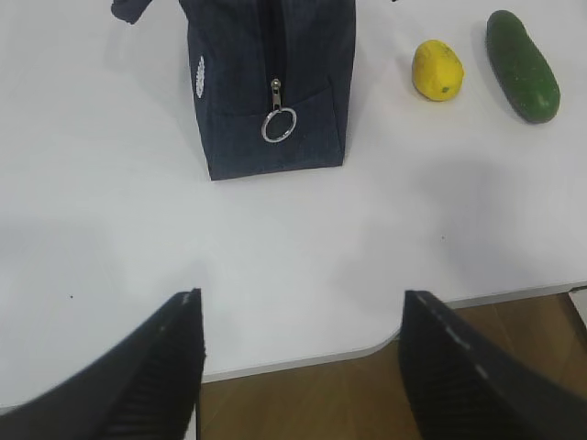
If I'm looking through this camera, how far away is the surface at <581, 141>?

45.4 centimeters

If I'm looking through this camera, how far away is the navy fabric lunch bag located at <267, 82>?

35.7 centimeters

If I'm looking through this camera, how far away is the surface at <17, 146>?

46.3 centimeters

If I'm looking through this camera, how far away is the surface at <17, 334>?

35.9 centimeters

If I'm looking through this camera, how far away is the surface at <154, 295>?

37.4 centimeters

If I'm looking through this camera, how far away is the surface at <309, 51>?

34.3 centimeters

